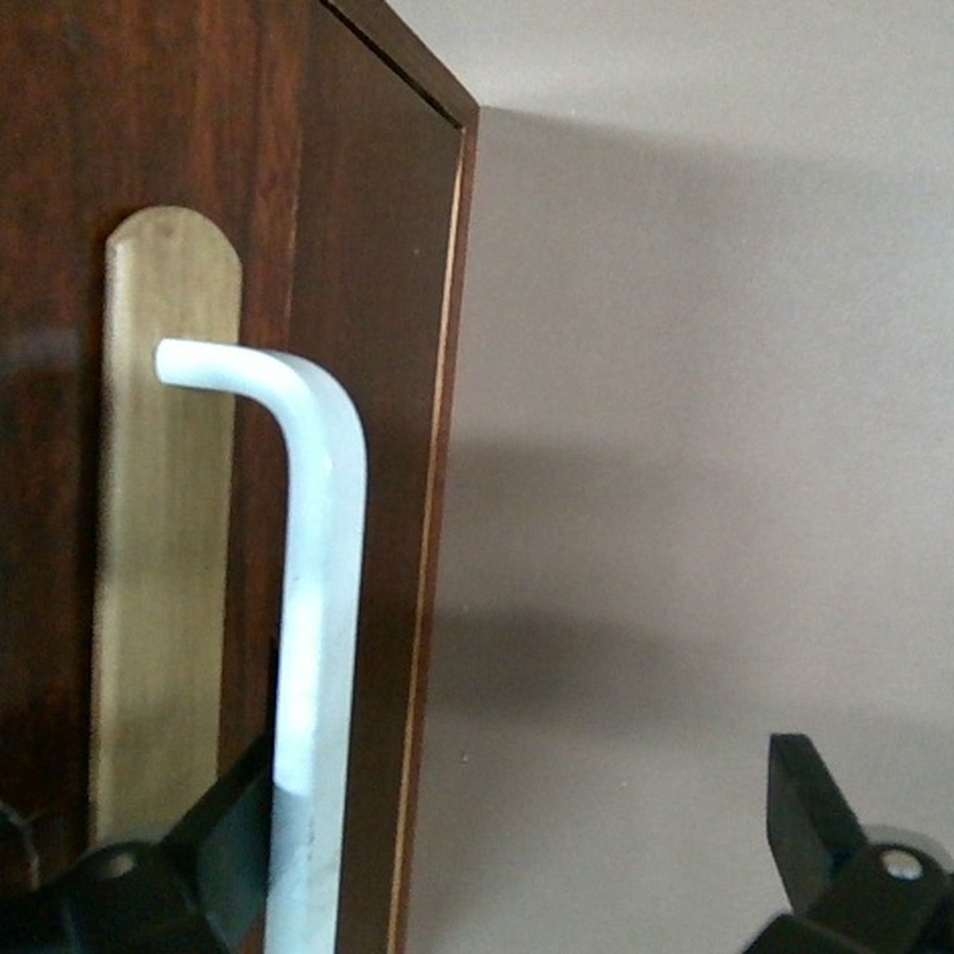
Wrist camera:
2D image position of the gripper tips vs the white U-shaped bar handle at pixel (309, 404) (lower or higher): Lower.
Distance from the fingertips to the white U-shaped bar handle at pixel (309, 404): 9 centimetres.
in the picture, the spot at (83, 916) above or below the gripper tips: Below.
